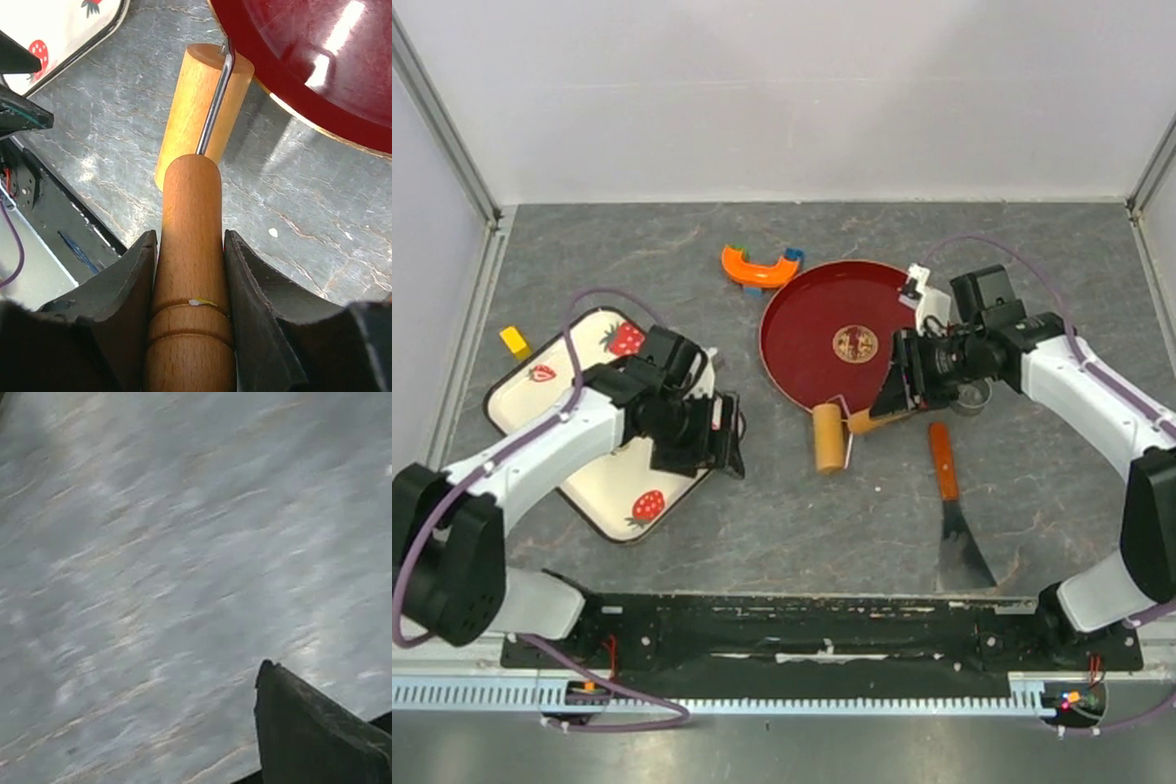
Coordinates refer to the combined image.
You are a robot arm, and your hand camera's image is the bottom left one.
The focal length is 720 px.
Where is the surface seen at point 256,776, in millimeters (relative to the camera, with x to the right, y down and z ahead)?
(25, 81, 310)

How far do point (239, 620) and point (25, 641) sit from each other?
7.5cm

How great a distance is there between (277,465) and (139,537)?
0.05m

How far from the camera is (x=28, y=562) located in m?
0.19

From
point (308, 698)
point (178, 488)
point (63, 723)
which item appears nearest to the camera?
point (308, 698)

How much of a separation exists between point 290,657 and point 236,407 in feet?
0.35

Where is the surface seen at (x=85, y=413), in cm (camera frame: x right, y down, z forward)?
(-2.8, -4.3, 17.5)

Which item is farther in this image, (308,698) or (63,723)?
(63,723)

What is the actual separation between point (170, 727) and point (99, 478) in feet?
0.35

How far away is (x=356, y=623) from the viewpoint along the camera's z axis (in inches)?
10.85

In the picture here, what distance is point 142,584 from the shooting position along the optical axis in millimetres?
215

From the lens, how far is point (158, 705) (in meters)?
0.25

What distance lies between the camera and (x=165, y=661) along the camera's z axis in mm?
238

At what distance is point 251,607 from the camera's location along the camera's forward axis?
243 millimetres

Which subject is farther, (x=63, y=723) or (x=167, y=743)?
(x=167, y=743)

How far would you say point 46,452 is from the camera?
17.6 cm

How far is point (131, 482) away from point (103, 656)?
0.06 meters

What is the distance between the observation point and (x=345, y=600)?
26.4 centimetres

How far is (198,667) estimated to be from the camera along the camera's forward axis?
0.25 metres

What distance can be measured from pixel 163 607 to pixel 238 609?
0.095 feet

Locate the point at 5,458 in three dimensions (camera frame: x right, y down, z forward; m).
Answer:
(-0.047, -0.032, 0.171)

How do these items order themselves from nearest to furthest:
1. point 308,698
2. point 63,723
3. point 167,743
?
point 308,698 < point 63,723 < point 167,743
